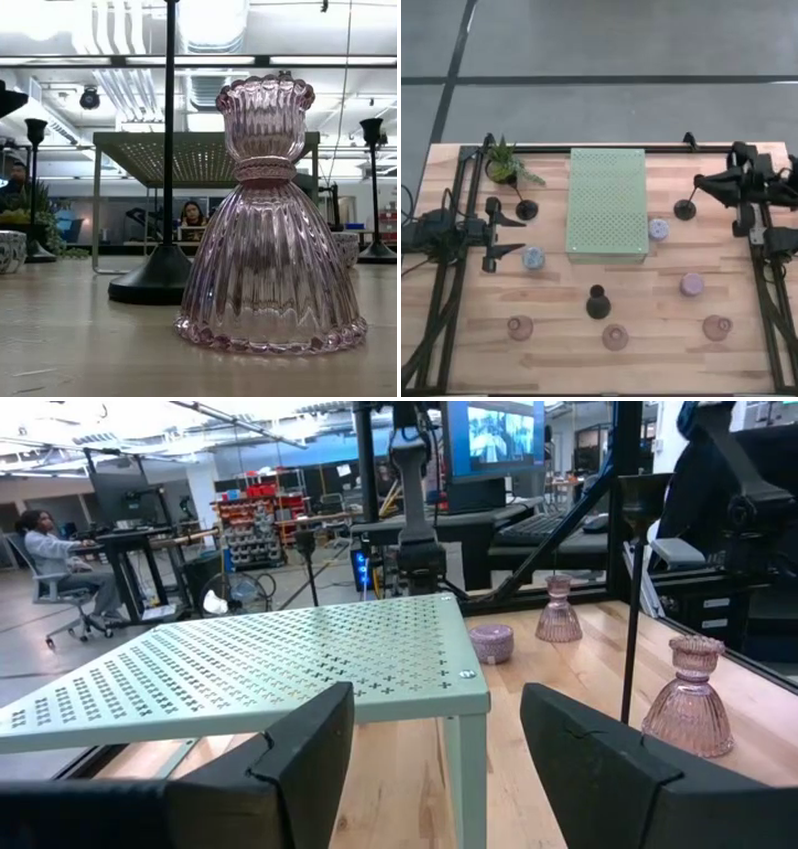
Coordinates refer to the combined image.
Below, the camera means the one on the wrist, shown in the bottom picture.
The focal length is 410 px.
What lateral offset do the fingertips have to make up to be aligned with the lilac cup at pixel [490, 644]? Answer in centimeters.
10.2 cm to the right.
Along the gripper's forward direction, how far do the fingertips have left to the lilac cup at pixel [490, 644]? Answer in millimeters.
387 mm.
